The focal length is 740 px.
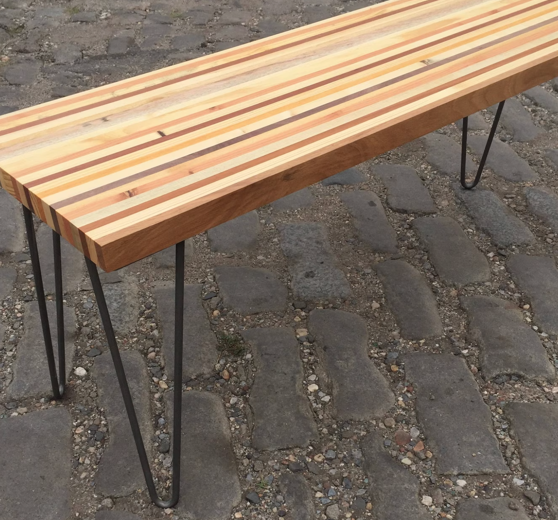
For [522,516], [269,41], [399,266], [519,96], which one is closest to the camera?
[522,516]

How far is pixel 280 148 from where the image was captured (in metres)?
1.67

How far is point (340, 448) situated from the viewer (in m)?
2.06

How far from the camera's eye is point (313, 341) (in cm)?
241

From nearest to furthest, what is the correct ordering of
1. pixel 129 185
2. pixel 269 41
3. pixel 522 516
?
pixel 129 185 → pixel 522 516 → pixel 269 41

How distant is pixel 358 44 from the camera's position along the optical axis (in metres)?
2.20

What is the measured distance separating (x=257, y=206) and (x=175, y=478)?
0.74m

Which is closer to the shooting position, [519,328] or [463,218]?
[519,328]

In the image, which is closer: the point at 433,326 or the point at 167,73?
the point at 167,73

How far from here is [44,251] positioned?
9.08 feet

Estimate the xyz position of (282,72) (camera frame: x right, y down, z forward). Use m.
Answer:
(0.01, -0.52, 2.03)

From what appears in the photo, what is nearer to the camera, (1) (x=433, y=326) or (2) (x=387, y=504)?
(2) (x=387, y=504)

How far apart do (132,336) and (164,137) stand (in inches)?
36.2

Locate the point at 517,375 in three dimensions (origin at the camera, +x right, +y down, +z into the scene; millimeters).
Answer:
(744, 361, 2303)

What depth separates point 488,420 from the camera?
2.14 m

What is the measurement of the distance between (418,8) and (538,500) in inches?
62.8

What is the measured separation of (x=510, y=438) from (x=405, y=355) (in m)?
0.42

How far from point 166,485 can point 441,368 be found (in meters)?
0.92

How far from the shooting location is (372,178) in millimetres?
3260

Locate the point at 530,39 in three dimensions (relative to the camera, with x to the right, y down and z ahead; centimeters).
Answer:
(77, -68, 225)

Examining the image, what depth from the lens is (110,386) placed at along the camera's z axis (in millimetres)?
2236

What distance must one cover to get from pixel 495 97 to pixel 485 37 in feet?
1.12

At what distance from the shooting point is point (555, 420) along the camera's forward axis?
2144 mm
